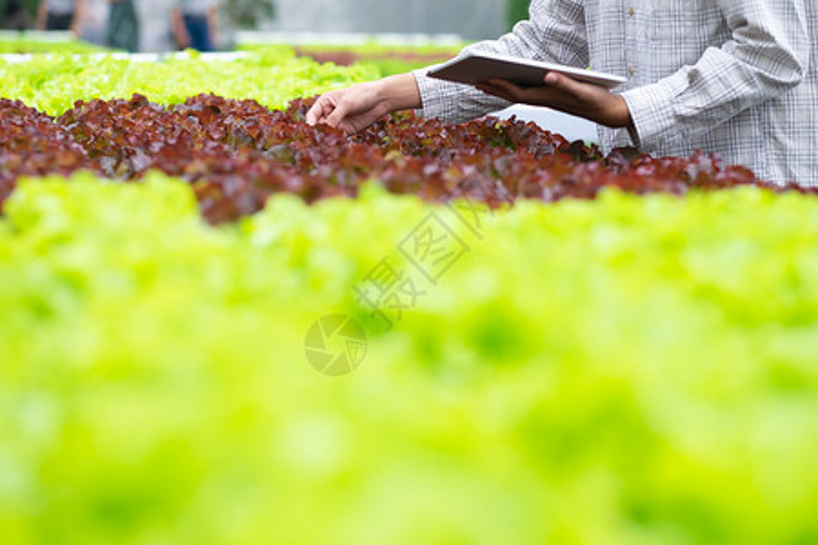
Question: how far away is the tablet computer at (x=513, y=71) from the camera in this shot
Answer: 196 cm

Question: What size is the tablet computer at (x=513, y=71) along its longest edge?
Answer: 23 cm

